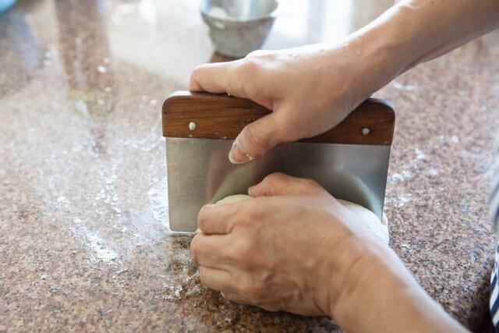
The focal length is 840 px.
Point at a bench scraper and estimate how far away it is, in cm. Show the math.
Location: (304, 158)
Endpoints: (167, 154), (388, 154)
Span in pixels = 388 - 167 = 221 px
Physical span ≈ 14.8 cm
Distance from the camera = focal length × physical span / span in pixels = 840 × 14.8 / 221 = 56.3 cm
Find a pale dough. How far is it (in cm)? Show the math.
Location: (351, 207)
Endpoints: (218, 200), (387, 224)
Span in pixels = √((387 - 218)² + (224 - 200)²) = 171 px
Physical span ≈ 11.3 cm
Distance from the camera = focal length × physical span / span in pixels = 840 × 11.3 / 171 = 55.5 cm
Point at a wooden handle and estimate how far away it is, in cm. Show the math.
Location: (247, 111)
Endpoints: (163, 113), (394, 127)
Span in pixels = √((394 - 163)² + (127 - 113)²) = 231 px
Physical span ≈ 15.1 cm
Distance from the camera = focal length × physical span / span in pixels = 840 × 15.1 / 231 = 54.9 cm
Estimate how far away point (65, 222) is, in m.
0.60
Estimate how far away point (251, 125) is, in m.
0.54
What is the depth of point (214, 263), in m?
0.53
